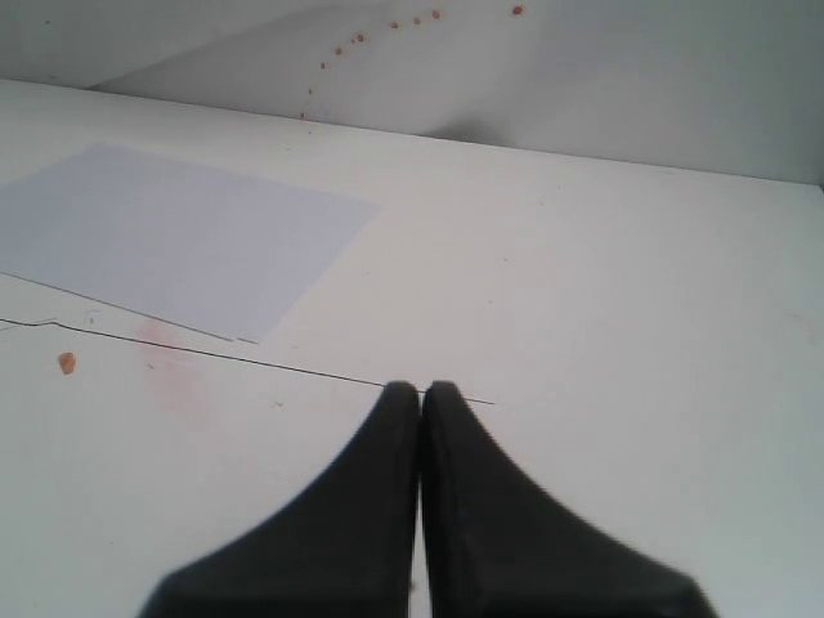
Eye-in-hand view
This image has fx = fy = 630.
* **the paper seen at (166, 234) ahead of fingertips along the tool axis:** 15 inches
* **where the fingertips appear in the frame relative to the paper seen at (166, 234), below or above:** below
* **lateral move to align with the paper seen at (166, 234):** 7 inches left
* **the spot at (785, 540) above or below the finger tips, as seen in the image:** below
